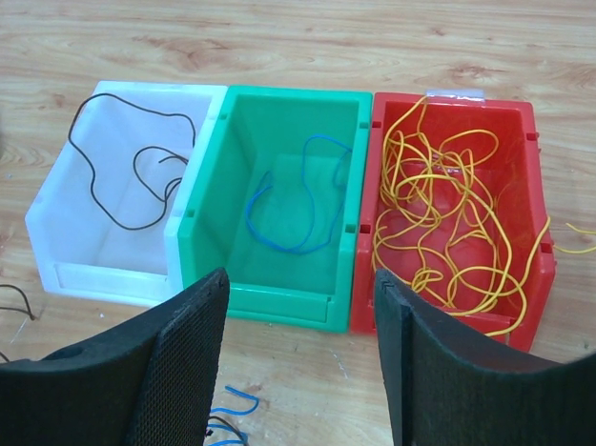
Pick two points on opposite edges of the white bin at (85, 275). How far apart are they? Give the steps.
Actual size ≈ 18.4 cm
Edge pixels: (93, 299), (142, 83)
Apparent size = √((142 - 93)² + (299 - 83)²) = 221 px
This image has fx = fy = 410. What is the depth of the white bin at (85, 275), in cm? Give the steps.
Distance from the camera = focal length · actual size / apparent size = 410 · 18.4 / 221 = 34.1 cm
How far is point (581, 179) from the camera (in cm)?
36.2
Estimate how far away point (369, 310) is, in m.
0.276
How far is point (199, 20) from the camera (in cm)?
51.3
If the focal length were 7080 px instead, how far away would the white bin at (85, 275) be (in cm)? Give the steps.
Distance from the camera = focal length · actual size / apparent size = 7080 · 18.4 / 221 = 589.5 cm
